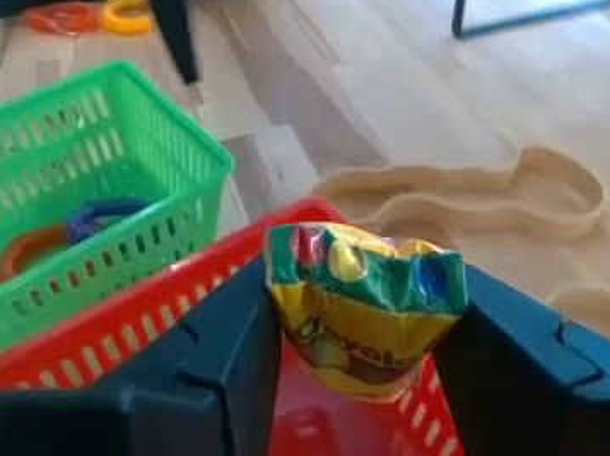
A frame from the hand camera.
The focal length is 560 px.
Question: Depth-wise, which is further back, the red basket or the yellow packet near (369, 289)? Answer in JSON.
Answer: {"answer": "red basket"}

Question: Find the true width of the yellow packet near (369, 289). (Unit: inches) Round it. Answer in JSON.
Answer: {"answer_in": 1}

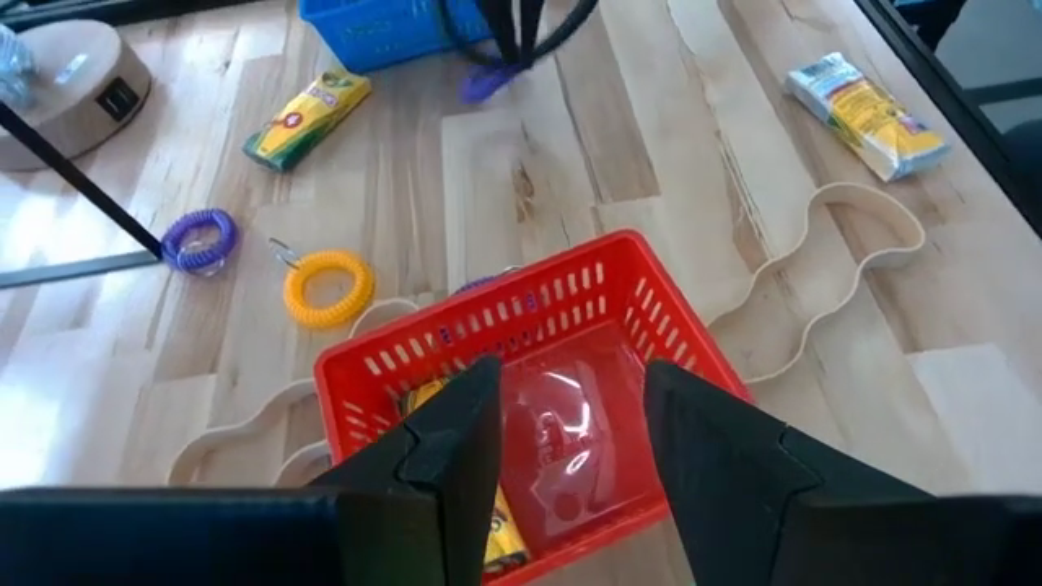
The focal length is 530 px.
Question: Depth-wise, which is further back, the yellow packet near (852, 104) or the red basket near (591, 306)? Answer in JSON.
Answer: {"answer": "yellow packet"}

